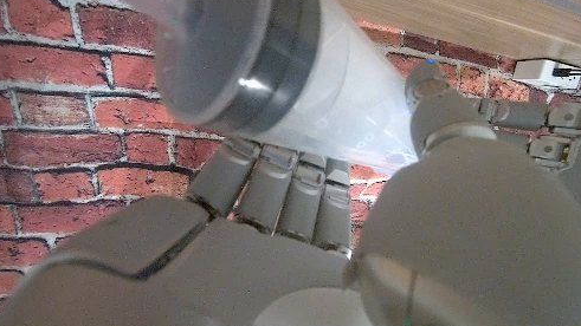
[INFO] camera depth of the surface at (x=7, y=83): 50.0 centimeters
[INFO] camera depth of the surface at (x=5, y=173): 53.7 centimeters
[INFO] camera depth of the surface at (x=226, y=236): 7.1 centimeters
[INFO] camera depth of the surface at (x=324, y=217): 11.8 centimeters
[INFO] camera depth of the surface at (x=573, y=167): 15.5 centimeters
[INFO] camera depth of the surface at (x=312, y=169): 12.8 centimeters
